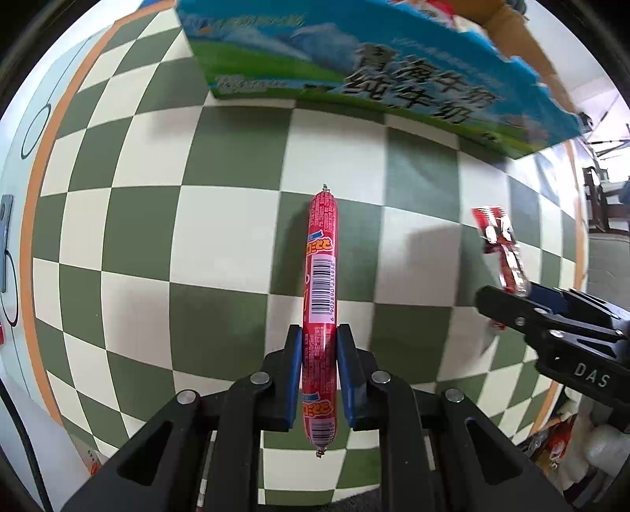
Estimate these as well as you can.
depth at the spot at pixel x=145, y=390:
0.142 m
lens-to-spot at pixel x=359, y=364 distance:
0.085 m
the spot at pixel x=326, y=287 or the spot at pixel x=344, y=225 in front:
the spot at pixel x=326, y=287
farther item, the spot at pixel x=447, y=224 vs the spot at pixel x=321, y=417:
the spot at pixel x=447, y=224
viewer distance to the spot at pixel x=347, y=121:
0.162 m
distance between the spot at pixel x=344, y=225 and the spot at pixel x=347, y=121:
0.084 m
